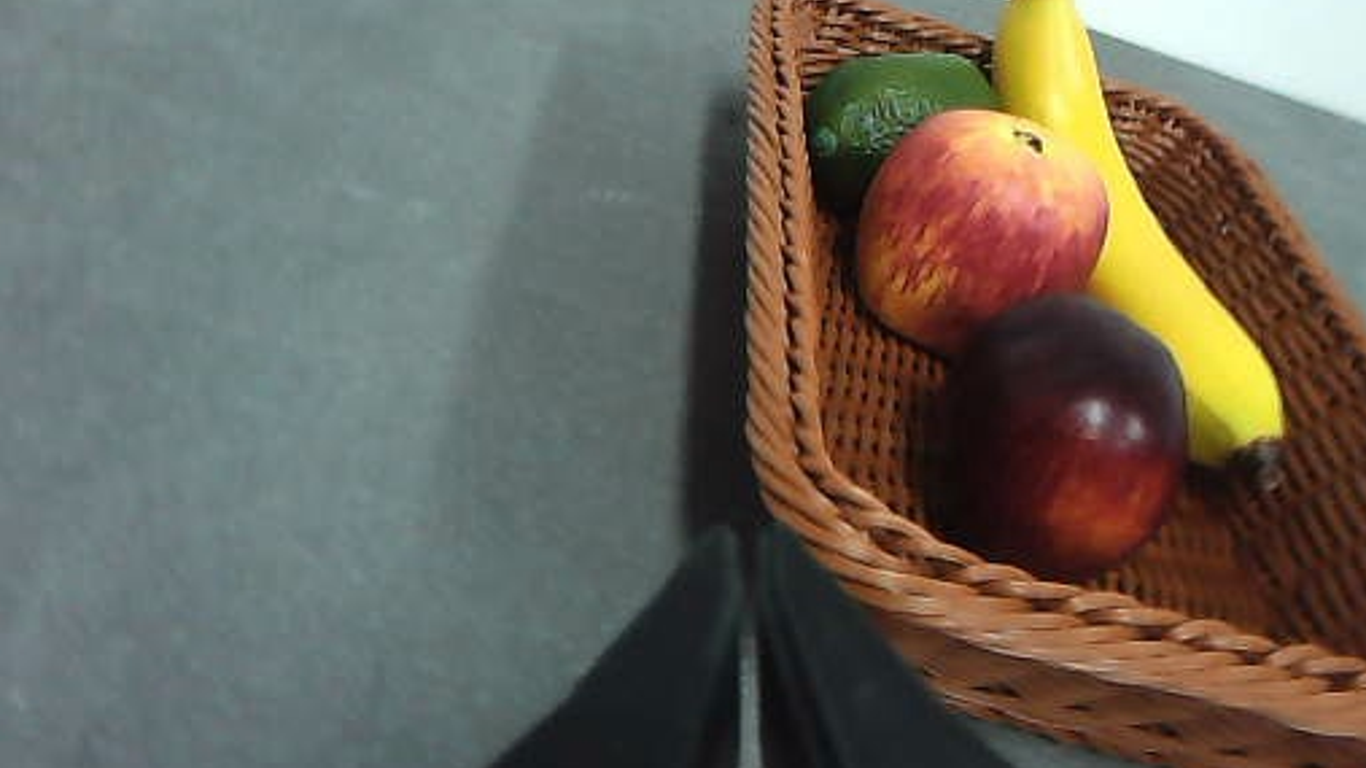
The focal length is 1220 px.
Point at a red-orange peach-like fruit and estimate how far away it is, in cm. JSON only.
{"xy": [973, 227], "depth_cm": 33.5}
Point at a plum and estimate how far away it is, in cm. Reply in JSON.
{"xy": [1073, 432], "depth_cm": 27.2}
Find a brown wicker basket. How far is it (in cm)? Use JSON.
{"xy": [812, 432], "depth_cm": 23.5}
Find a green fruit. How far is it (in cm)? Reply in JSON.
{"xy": [885, 117], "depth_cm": 39.0}
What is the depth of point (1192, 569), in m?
0.332
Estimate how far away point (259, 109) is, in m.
0.368
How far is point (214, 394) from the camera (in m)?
0.273
